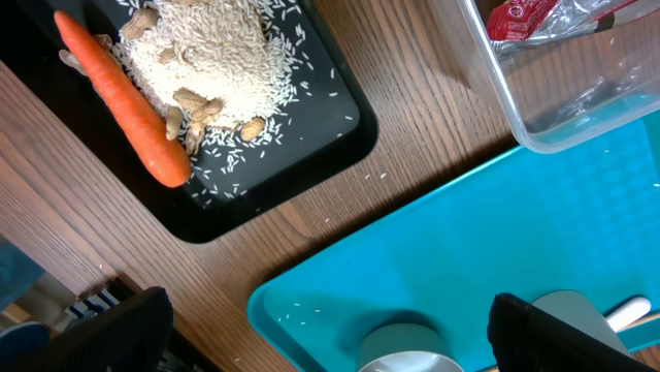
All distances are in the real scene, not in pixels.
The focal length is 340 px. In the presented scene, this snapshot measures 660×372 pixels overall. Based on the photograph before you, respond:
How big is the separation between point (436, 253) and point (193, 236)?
0.731 ft

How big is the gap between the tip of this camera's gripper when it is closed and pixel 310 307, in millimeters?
279

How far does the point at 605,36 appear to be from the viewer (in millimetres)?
239

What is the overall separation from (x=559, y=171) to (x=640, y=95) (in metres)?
0.115

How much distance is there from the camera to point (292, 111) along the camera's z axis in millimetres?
262

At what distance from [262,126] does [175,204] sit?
3.95 inches

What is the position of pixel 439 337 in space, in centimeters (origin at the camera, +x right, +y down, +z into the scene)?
(12.2, 16.9, 37.5)

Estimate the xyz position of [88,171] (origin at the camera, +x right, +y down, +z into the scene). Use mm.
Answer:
(-212, -14, 289)

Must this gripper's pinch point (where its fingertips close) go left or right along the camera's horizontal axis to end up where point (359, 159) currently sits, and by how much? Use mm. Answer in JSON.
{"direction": "right", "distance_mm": 22}

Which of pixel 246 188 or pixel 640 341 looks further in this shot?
pixel 640 341

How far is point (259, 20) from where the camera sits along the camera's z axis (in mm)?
230

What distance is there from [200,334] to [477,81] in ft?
1.254

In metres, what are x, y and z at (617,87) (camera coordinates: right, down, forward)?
(0.219, -0.076, 0.254)

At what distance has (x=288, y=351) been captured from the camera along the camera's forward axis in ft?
1.219

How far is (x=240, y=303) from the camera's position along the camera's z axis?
0.360 m

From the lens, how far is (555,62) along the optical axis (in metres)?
0.247

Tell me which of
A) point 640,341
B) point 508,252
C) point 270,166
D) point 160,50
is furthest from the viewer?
point 640,341

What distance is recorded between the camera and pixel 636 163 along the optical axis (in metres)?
0.280

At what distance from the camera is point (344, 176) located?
0.291m

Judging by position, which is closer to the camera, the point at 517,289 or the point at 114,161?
the point at 114,161

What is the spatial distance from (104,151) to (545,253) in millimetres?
396

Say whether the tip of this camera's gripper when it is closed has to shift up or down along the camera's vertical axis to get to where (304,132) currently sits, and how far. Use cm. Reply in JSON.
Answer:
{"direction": "up", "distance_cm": 7.7}

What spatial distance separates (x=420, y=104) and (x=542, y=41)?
0.287ft

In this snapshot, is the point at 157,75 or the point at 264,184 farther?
the point at 264,184

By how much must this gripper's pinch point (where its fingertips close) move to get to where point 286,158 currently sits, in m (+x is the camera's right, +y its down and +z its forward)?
(-0.037, -0.057, 0.185)

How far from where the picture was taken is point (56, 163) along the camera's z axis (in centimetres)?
28.6

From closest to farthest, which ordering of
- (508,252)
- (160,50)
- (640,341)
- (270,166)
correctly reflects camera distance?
(160,50)
(270,166)
(508,252)
(640,341)
